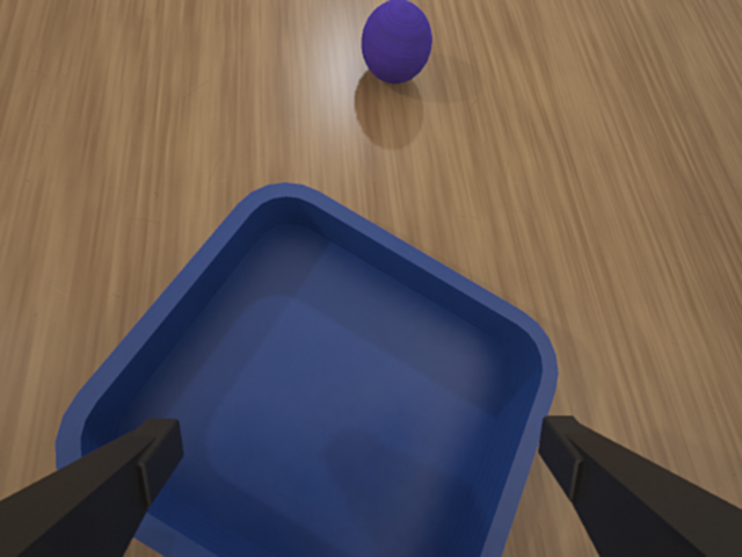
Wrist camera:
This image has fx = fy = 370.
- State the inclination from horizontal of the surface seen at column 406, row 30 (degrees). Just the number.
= 34
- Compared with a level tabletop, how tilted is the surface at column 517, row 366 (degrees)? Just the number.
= 90
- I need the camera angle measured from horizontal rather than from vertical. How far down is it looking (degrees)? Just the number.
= 69
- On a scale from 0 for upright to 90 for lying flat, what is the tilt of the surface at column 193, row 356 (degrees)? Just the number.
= 90
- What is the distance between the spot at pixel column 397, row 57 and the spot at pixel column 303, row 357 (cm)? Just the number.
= 16.1
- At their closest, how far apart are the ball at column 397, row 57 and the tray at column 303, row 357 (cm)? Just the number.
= 9.2
